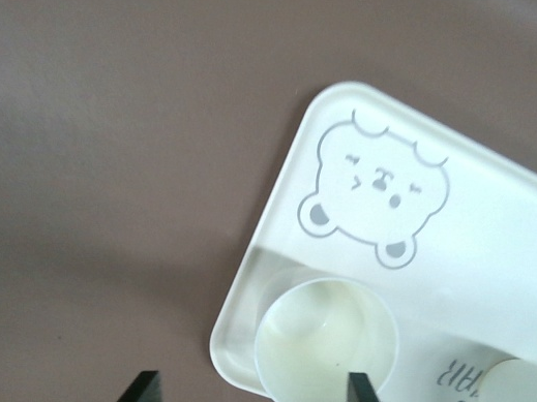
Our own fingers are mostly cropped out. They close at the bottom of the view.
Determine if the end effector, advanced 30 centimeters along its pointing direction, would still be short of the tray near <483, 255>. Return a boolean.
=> False
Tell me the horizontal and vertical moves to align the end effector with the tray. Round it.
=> Right 17 centimeters, up 5 centimeters
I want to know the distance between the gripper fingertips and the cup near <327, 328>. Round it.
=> 13 centimeters
